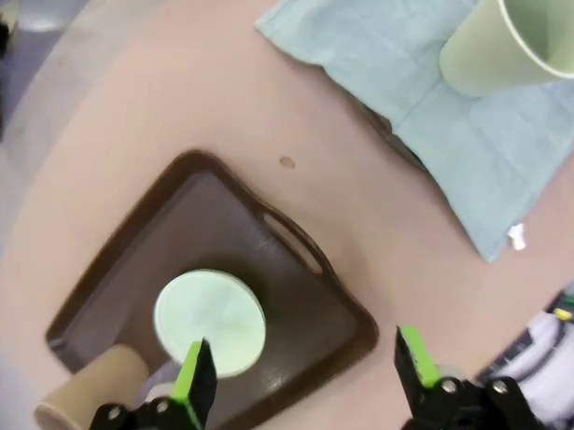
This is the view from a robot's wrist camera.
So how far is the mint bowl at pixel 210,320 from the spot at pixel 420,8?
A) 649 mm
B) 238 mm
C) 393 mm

C)

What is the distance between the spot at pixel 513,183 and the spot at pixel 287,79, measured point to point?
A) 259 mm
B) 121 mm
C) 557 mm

A)

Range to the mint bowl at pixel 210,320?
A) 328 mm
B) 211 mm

A)

